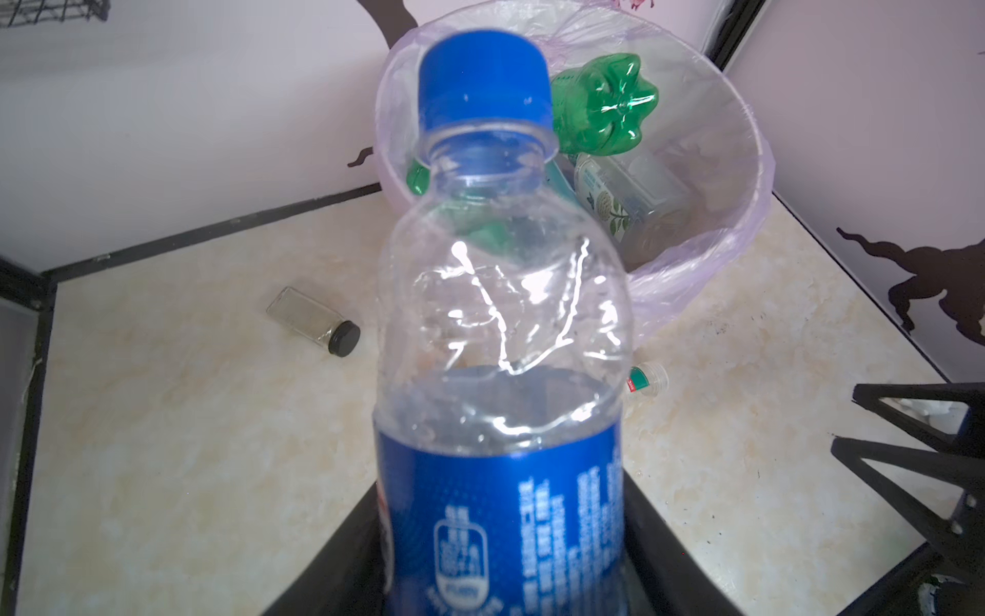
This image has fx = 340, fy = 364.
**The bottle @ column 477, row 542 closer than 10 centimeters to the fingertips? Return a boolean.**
true

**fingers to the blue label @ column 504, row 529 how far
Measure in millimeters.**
46 millimeters

